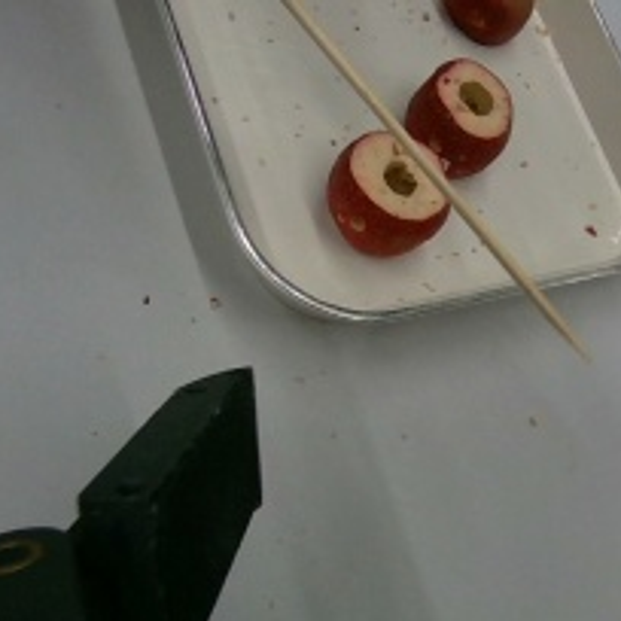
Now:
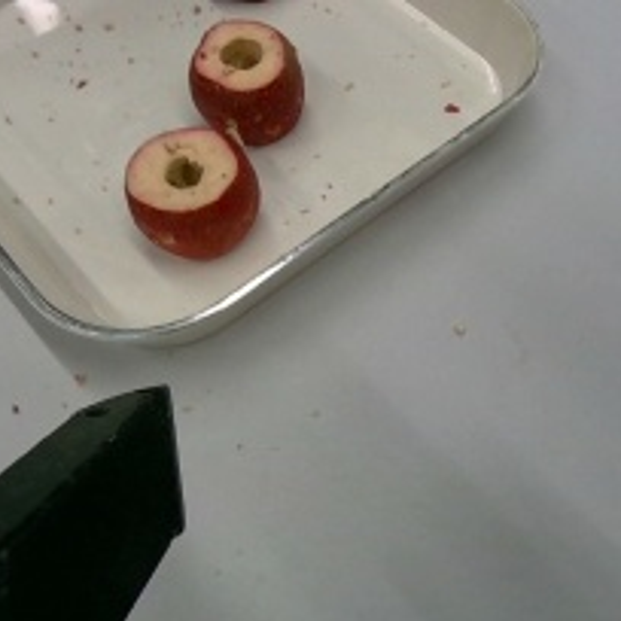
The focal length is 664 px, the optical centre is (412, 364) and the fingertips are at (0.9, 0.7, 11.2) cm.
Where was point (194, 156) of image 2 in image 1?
[413, 168]
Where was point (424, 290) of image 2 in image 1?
[519, 374]
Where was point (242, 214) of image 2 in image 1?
[425, 239]
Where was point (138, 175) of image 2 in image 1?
[362, 156]
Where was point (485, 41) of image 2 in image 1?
out of view
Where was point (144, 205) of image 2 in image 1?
[359, 189]
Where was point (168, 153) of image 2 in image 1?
[393, 153]
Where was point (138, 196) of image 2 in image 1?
[357, 177]
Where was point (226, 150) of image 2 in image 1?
[440, 180]
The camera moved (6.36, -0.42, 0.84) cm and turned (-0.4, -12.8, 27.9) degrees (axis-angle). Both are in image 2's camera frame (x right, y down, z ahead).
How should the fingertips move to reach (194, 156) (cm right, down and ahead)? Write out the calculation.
Match in image 1: (413, 168)
Lens distortion: small
Corrected for the turn = (413, 168) rotated by (0.4, 12.8, -27.9) degrees = (463, 148)
Parallax in x = 463 - 194 = 269 px
Pixels from centre = 463 - 412 = 51 px
Depth = (focal length * move right - pixels from centre * move ahead) / parallax = (664 * 6.36 - 51 * 0.84) / 269 = (4223.04 - 42.84) / 269 = 4180.2 / 269 = 15.5 cm
Right of the camera = (x - centre x) * depth / focal length = (194 - 412) * 15.5 / 664 = -5.1 cm
Down from the camera = (y - centre y) * depth / focal length = (156 - 364) * 15.5 / 664 = -4.9 cm
From the fingertips = (right, down, depth) - fingertips = (-5.1, -4.9, 15.5) - (0.9, 0.7, 11.2) = (-6.0, -5.6, 4.3) cm
If I closed now, would that point be between the fingertips? no
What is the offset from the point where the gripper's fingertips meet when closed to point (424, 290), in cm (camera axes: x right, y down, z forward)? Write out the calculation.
Match in image 1: (519, 374)
Lens distortion: small
Corrected for the turn = (519, 374) rotated by (0.4, 12.8, -27.9) degrees = (664, 278)
Parallax in x = 664 - 424 = 240 px
Pixels from centre = 664 - 412 = 252 px
Depth = (focal length * move right - pixels from centre * move ahead) / parallax = (664 * 6.36 - 252 * 0.84) / 240 = (4223.04 - 211.68) / 240 = 4011.36 / 240 = 16.7 cm
Right of the camera = (x - centre x) * depth / focal length = (424 - 412) * 16.7 / 664 = 0.3 cm
Down from the camera = (y - centre y) * depth / focal length = (290 - 364) * 16.7 / 664 = -1.9 cm
From the fingertips = (right, down, depth) - fingertips = (0.3, -1.9, 16.7) - (0.9, 0.7, 11.2) = (-0.6, -2.6, 5.5) cm
If I closed now, would that point be between the fingertips? no
